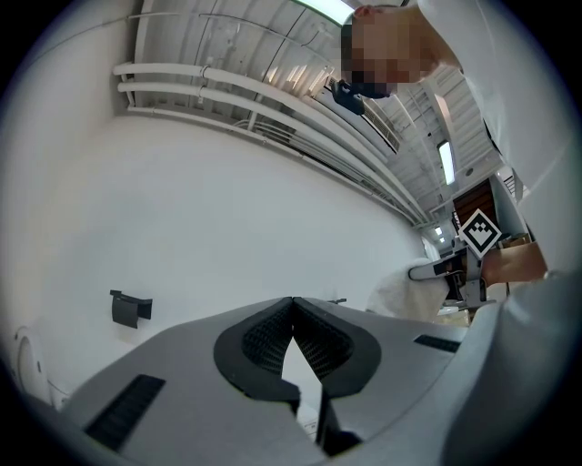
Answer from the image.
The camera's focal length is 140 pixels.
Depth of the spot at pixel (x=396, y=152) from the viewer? 59.9 in, roughly.
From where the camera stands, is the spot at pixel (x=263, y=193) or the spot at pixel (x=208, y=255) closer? The spot at pixel (x=208, y=255), it seems.
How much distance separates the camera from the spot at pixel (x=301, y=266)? Roughly 39.7 in from the viewpoint.
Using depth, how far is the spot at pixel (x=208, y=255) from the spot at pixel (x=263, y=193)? Around 25.6 in, point to point.
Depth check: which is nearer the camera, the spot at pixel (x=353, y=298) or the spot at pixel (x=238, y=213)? The spot at pixel (x=238, y=213).
